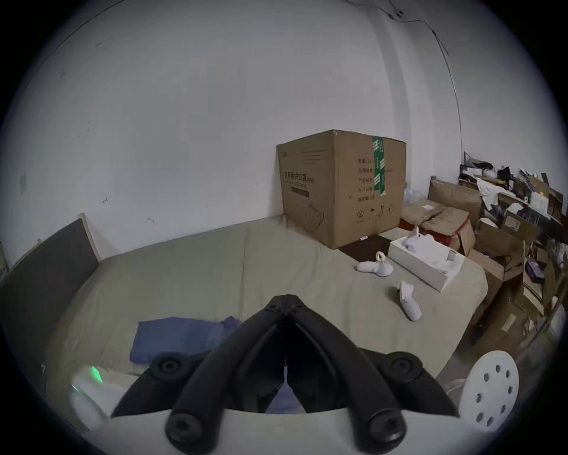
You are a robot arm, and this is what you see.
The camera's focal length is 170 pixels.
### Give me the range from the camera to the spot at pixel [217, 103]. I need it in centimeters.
I'd say 80.3 cm.

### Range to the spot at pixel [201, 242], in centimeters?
87.2 cm.

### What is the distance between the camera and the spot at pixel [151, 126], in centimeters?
Roughly 68.8 cm.

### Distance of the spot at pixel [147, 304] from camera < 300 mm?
No.

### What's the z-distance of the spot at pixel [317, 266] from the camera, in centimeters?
It's 60.3 cm away.

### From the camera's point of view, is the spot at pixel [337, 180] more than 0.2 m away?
Yes.

